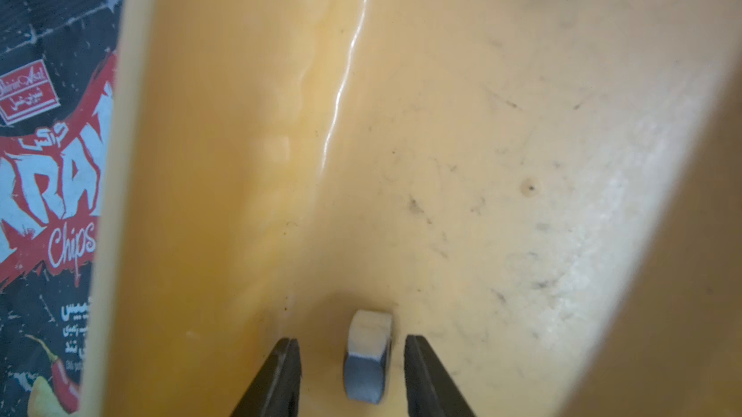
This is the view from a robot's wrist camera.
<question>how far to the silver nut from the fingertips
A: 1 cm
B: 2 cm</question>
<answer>A</answer>
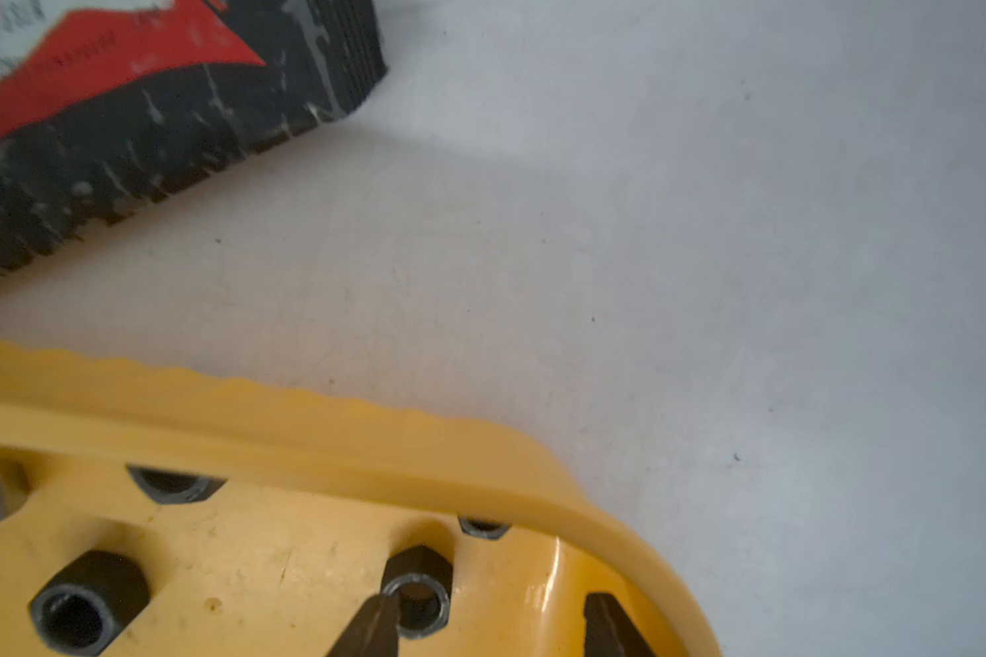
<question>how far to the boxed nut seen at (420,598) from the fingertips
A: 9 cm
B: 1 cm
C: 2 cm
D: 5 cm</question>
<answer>D</answer>
